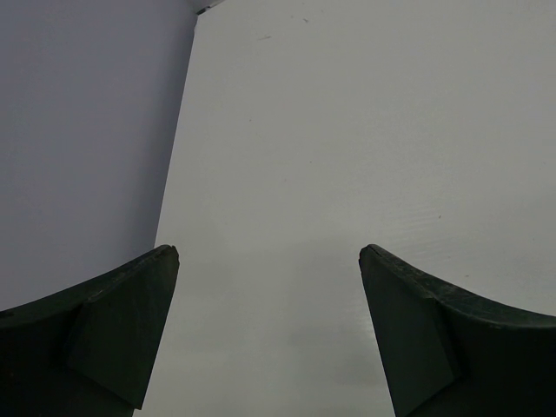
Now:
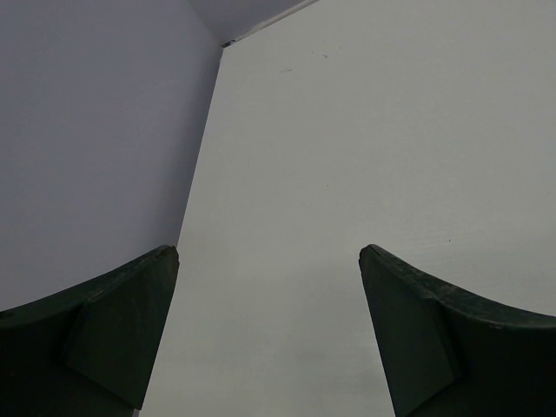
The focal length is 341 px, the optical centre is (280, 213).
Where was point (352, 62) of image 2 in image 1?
[335, 27]
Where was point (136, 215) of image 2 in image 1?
[115, 200]
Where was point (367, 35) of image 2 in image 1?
out of view
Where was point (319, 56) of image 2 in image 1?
[300, 22]
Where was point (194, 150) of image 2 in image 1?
[172, 128]
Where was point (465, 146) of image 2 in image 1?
[455, 115]
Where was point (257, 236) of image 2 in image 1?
[242, 218]
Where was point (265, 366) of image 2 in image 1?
[255, 351]
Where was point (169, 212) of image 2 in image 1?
[150, 195]
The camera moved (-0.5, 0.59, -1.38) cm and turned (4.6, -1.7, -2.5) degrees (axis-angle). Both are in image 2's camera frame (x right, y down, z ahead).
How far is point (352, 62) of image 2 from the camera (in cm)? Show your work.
Same point in image 1: (335, 27)
Lens distortion: small
With the camera's turn undone = (335, 27) rotated by (-4.6, 1.7, 2.5) degrees = (350, 63)
Disparity in x = 350 - 352 = -2 px, too small to triangulate
Depth by eye ≈ 38.7 cm
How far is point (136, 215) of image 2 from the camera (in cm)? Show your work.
Same point in image 1: (115, 200)
Lens distortion: small
With the camera's turn undone = (115, 200) rotated by (-4.6, 1.7, 2.5) degrees = (128, 221)
Disparity in x = 128 - 136 = -8 px, too small to triangulate
Depth by eye ≈ 39.3 cm
